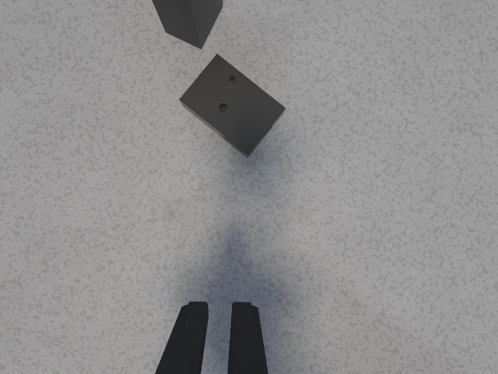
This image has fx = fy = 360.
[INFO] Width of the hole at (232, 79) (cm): 0.4
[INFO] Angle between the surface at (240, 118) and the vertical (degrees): 90
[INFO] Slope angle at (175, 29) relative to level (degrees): 90
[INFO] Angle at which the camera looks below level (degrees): 87
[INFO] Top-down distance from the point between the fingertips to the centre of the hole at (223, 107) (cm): 10.2
